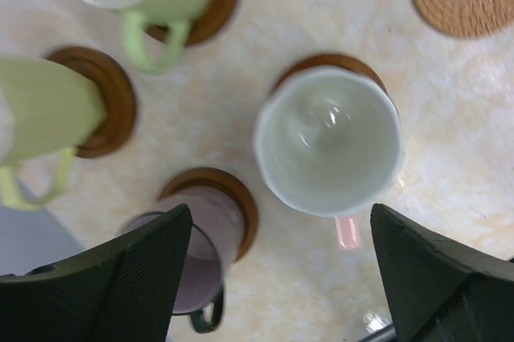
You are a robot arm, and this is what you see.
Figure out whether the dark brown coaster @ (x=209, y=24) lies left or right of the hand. left
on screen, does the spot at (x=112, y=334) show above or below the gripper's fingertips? below
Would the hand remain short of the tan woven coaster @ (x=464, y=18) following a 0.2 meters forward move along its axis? no
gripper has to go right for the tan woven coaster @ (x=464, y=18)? yes
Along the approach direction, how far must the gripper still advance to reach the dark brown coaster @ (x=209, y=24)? 7.5 inches
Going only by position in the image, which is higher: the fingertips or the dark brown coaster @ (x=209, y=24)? the dark brown coaster @ (x=209, y=24)
